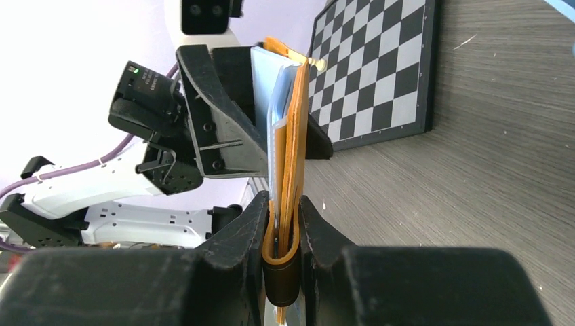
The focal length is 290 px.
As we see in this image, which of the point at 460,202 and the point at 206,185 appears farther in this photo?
the point at 206,185

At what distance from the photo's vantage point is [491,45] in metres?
0.276

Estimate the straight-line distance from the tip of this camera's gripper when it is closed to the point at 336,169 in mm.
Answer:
329

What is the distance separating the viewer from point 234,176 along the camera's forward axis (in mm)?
215

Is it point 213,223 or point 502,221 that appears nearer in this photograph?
point 502,221

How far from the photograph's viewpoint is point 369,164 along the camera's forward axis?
0.399 metres

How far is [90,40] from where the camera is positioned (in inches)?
24.24

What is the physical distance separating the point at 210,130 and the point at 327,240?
160 mm

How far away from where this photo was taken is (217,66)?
221mm

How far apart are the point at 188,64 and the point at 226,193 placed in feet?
2.311

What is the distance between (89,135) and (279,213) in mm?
764

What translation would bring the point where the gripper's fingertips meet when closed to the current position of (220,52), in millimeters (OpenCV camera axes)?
(-51, -103, 77)

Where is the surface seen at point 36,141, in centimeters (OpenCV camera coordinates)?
(-58.6, -5.1, 67.1)

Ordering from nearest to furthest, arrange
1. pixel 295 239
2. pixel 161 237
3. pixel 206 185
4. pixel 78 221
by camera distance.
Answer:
1. pixel 295 239
2. pixel 78 221
3. pixel 161 237
4. pixel 206 185

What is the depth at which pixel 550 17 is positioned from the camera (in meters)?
0.235

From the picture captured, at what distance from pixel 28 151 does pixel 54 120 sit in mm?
100

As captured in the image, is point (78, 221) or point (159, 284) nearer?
point (159, 284)

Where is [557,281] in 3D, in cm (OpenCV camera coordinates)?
(18.2, 8.0, 19.7)

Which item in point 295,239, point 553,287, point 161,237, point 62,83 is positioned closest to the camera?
point 295,239

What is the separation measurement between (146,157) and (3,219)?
21.1 centimetres

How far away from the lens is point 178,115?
29.9 cm

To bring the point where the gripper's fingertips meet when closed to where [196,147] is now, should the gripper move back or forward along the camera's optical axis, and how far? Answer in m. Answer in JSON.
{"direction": "forward", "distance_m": 0.072}

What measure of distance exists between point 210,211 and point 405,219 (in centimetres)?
35.3

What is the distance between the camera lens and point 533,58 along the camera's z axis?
0.240 meters

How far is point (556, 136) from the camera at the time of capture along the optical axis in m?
0.215

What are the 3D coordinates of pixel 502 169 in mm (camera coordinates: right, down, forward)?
(179, 5, 243)

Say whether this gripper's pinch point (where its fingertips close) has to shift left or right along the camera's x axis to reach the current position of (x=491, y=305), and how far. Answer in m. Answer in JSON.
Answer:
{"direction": "right", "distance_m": 0.024}
